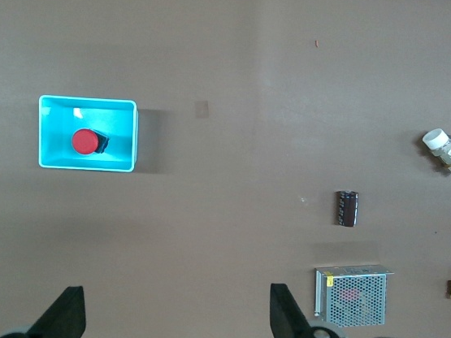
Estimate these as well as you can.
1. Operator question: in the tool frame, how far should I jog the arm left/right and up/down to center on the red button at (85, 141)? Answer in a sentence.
The in-plane displacement from the gripper axis to the red button at (85, 141) amounts to 158 mm left and 82 mm up.
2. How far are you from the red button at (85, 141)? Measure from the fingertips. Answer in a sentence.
The separation between the fingertips and the red button at (85, 141) measures 357 mm.
